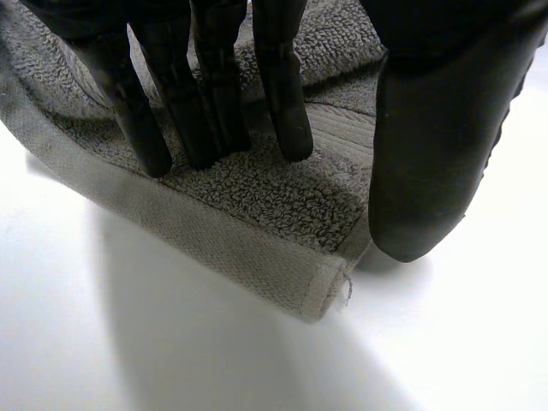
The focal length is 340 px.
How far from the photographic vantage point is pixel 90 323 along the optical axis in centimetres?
15.1

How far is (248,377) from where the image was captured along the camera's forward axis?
133mm

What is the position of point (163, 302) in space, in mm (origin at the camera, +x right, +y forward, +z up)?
(-51, 153, -43)

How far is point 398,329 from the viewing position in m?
0.137

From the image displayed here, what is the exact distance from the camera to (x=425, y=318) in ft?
0.456

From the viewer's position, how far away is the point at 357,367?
13.1cm

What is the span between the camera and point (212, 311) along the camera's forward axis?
14.9 cm

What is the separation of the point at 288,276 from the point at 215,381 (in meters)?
0.051

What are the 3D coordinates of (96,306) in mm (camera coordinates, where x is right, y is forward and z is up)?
(-83, 155, -46)

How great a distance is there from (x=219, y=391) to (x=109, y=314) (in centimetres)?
6.2

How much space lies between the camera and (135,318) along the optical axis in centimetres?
15.0

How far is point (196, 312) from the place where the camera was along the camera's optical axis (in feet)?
0.489

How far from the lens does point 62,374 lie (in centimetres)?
14.0

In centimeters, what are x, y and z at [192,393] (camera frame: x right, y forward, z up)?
(-3.3, 13.2, -7.3)

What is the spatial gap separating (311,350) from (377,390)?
28 mm
